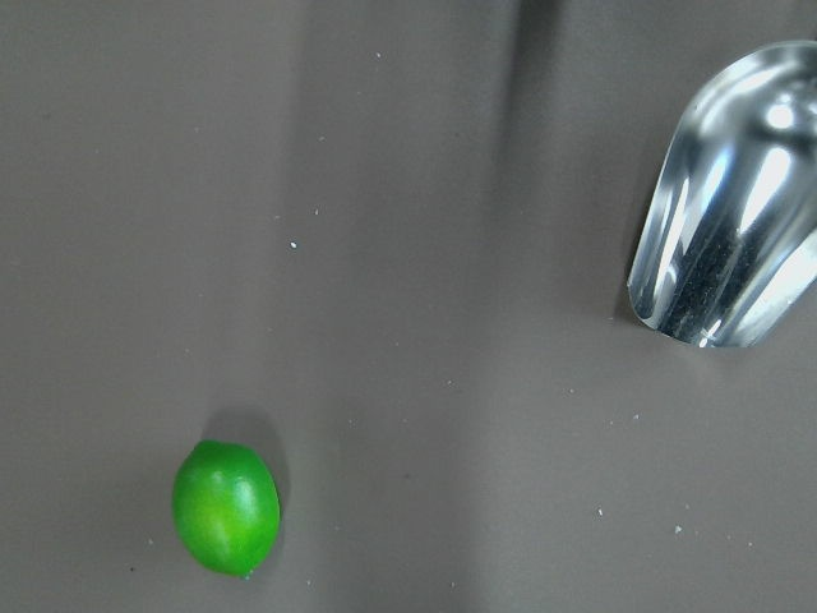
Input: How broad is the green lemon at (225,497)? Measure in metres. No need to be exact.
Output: ~0.06 m.
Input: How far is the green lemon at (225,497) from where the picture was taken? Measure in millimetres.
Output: ~304 mm.
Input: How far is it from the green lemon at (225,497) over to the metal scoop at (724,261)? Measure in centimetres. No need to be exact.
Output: ~28 cm.
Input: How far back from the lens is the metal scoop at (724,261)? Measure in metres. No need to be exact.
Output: ~0.29 m.
